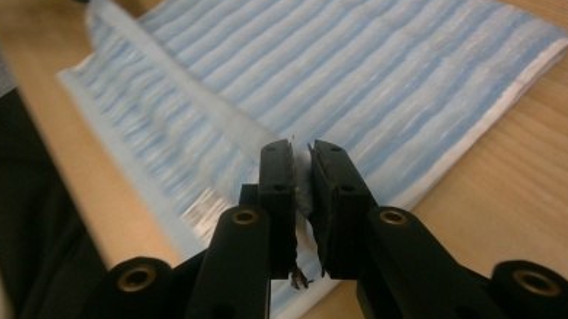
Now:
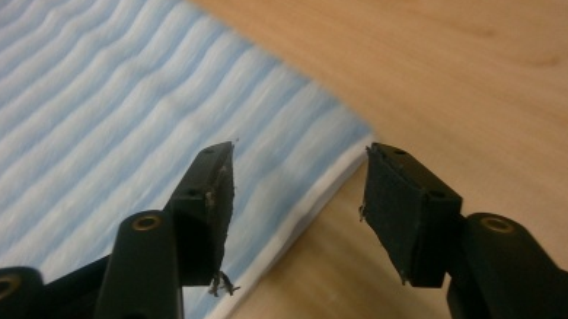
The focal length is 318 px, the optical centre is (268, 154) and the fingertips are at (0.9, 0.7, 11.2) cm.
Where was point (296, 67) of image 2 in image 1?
out of view
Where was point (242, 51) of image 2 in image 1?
out of view
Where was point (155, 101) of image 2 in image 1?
[367, 22]
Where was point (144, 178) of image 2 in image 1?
[370, 68]
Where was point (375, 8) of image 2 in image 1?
out of view
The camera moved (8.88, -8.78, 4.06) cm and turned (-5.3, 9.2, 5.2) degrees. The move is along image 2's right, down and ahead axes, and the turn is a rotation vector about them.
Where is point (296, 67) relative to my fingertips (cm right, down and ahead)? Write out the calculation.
Same point in image 1: out of view, so can't triangulate
Depth by eye ≈ 17.9 cm
Right of the camera = (x − centre x) × depth ÷ focal length = (296 − 268) × 17.9 ÷ 318 = 1.6 cm
Down from the camera = (y − centre y) × depth ÷ focal length = (67 − 154) × 17.9 ÷ 318 = -4.9 cm
From the fingertips = (right, down, depth) − fingertips = (1.6, -4.9, 17.9) − (0.9, 0.7, 11.2) = (0.7, -5.6, 6.7) cm
Between the fingers? no
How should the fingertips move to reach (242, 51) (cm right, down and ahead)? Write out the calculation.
Same point in image 1: out of view, so can't triangulate
Depth by eye ≈ 18.8 cm
Right of the camera = (x − centre x) × depth ÷ focal length = (242 − 268) × 18.8 ÷ 318 = -1.5 cm
Down from the camera = (y − centre y) × depth ÷ focal length = (51 − 154) × 18.8 ÷ 318 = -6.1 cm
From the fingertips = (right, down, depth) − fingertips = (-1.5, -6.1, 18.8) − (0.9, 0.7, 11.2) = (-2.4, -6.8, 7.6) cm
Between the fingers? no
